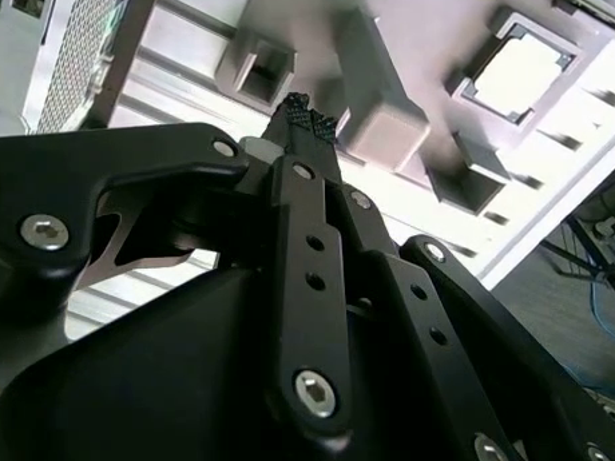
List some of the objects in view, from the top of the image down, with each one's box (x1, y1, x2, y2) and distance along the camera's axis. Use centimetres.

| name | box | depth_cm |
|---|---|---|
| gray plastic block | [489, 7, 580, 57] | 32.1 |
| gray plastic block | [336, 12, 430, 171] | 22.2 |
| gray plastic block | [215, 29, 297, 112] | 34.9 |
| gray plastic block | [428, 134, 513, 216] | 38.1 |

